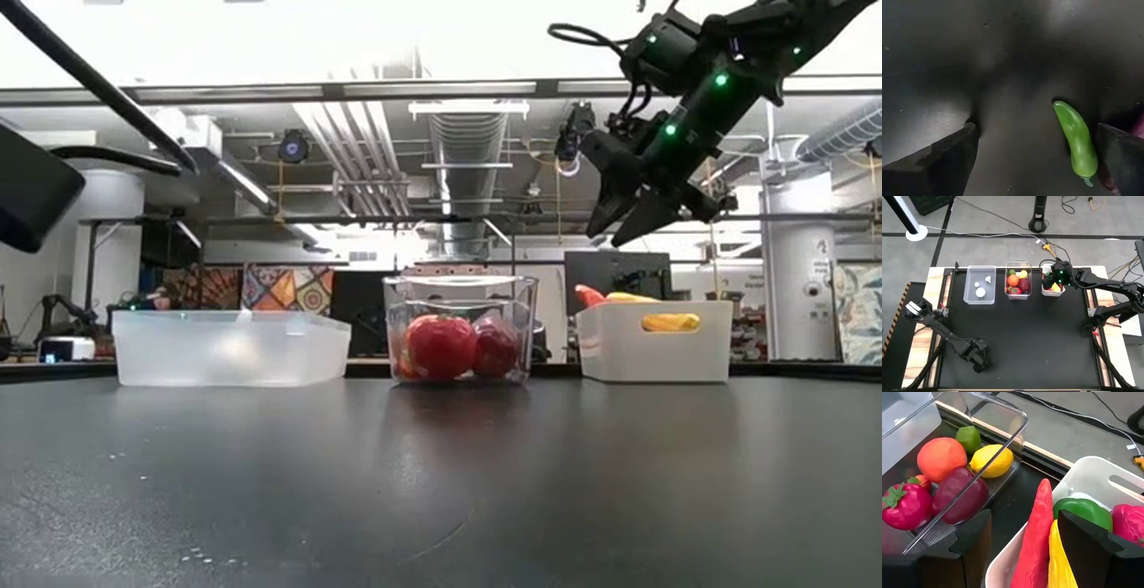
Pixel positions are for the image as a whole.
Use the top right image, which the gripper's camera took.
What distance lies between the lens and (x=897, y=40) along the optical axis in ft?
0.289

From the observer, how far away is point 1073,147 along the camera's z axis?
0.101m

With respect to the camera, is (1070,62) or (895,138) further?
(895,138)

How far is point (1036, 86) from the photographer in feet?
0.324

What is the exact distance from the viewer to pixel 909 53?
90 millimetres

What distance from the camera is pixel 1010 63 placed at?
0.305ft

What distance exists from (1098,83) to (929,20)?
0.304 ft

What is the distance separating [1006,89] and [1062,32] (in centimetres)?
4.2

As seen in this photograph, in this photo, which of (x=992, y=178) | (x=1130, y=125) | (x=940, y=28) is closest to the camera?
(x=940, y=28)

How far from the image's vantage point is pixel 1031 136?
0.377ft

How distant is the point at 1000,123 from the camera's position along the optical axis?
110 mm

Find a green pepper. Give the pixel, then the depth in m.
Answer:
[1077, 138], 0.097 m

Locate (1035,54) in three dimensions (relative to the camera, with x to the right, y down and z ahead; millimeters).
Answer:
(11, -22, 91)

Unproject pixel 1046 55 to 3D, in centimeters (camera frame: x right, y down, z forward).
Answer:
(1.8, -2.2, 9.1)

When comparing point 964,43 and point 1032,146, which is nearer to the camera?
point 964,43

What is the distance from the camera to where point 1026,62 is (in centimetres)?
9.3

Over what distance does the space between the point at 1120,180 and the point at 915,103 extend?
0.115 m

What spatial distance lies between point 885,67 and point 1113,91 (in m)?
0.125
